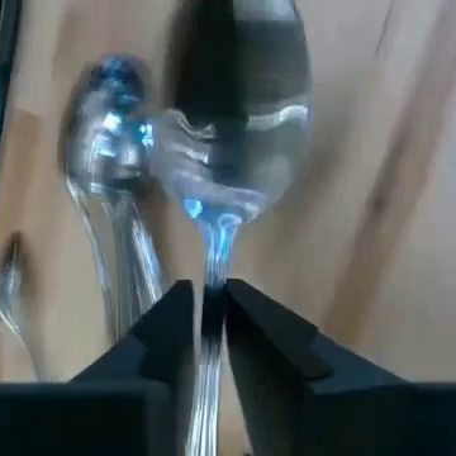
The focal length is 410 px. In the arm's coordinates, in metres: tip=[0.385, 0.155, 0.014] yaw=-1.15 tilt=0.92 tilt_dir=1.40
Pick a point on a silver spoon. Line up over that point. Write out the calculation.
Silver spoon: at (8, 299)
Where the gripper would land: (261, 296)
Gap right in the image ~ -0.167 m
Gap up in the image ~ -0.010 m
Image right, in the arm's axes = (cos(yaw), sin(yaw)) = (cos(-1.15), sin(-1.15)) = (0.408, -0.913)
Image up, in the arm's axes = (-sin(yaw), cos(yaw)) = (0.913, 0.408)
Move = gap right * image right + gap up * image up = -0.167 * (0.408, -0.913) + (-0.010) * (0.913, 0.408) = (-0.077, 0.148) m
Target = tip + move = (0.385, 0.155) + (-0.077, 0.148) = (0.308, 0.303) m
Distance to move = sqrt((-0.077)**2 + 0.148**2) = 0.167 m
Already lined up (within 0.02 m)? 0.167 >= 0.02, so no
